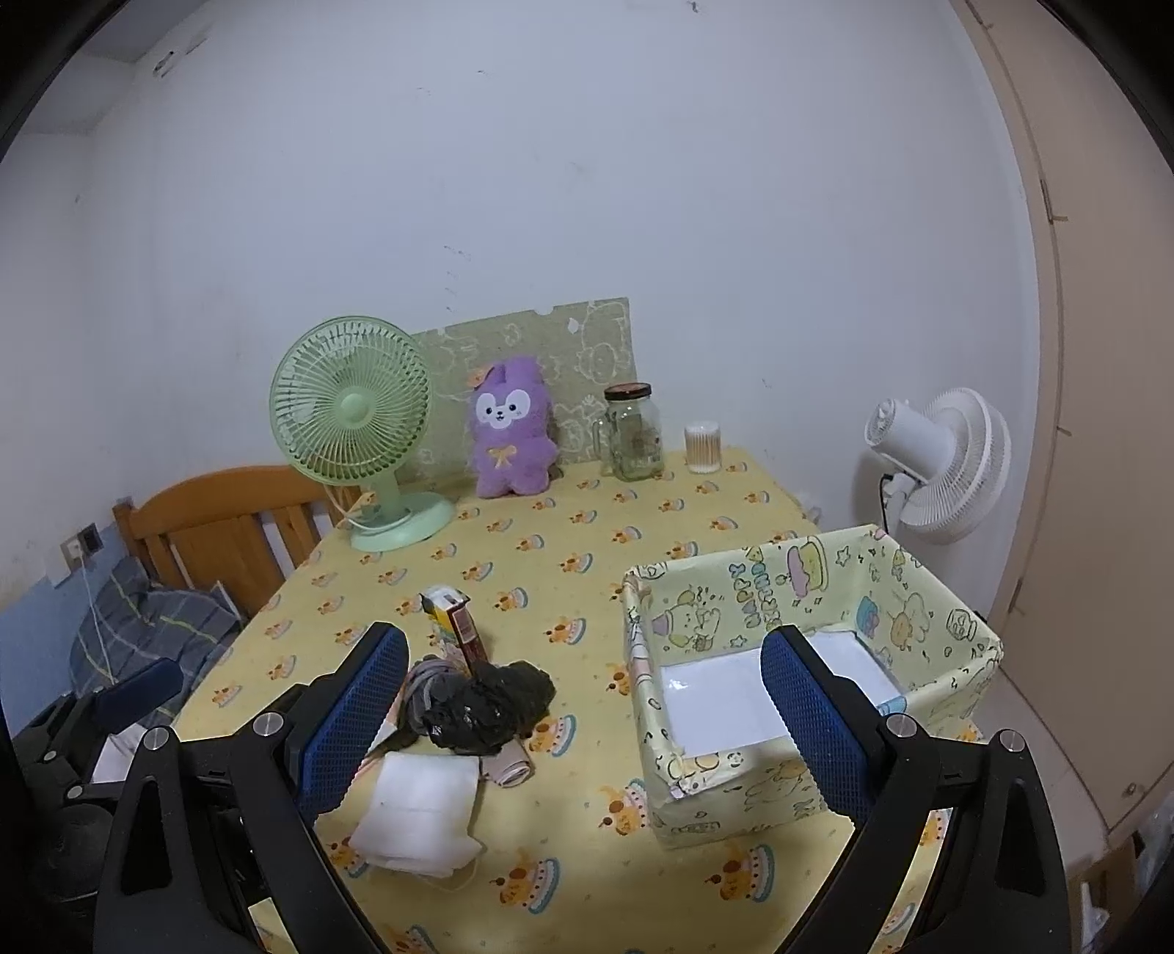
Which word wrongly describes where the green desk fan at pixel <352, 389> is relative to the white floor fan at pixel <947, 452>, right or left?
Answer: right
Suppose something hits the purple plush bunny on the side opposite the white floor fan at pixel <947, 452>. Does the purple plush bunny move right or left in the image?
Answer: right
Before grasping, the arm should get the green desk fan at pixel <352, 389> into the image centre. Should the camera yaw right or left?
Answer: left
